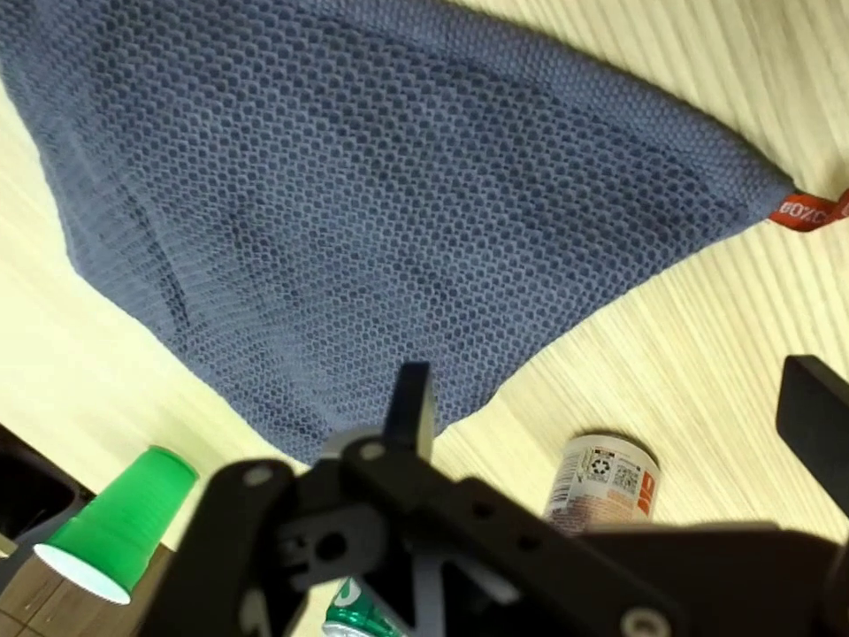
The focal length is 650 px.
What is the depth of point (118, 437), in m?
0.65
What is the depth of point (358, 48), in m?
0.23
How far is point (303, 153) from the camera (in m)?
0.25
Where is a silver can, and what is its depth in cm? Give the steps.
Pixel: (602, 479)
Edges: (556, 476), (655, 494)
Size in pixels = √((655 - 556)² + (494 - 476)²) = 101 px
Actual size ≈ 5.3 cm
Distance = focal length · actual size / size in pixels = 650 · 5.3 / 101 = 34.1 cm
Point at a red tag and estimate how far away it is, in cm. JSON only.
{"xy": [829, 210], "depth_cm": 22.9}
